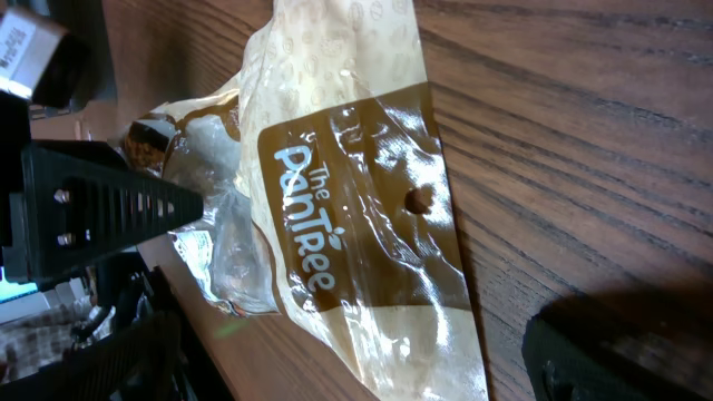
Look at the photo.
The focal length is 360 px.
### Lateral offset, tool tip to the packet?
12 mm to the left

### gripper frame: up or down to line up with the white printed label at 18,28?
up

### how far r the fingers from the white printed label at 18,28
216 mm

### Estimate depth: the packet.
127 mm

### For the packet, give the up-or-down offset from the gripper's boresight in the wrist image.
4 mm up

